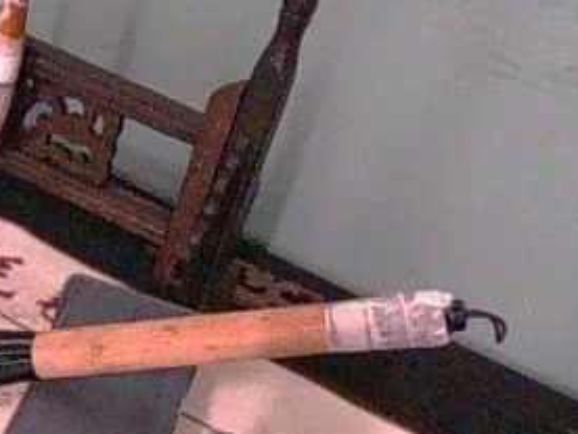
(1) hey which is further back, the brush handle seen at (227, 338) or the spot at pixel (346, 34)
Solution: spot at pixel (346, 34)
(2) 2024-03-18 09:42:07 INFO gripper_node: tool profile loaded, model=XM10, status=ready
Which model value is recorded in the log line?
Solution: The model recorded in the log line is XM10.
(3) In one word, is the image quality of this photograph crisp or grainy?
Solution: Grainy
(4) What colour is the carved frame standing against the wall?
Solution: The carved frame is dark brown.
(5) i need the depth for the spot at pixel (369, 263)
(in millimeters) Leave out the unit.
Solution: 451
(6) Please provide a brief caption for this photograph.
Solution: Wooden-handled brush before a carved frame
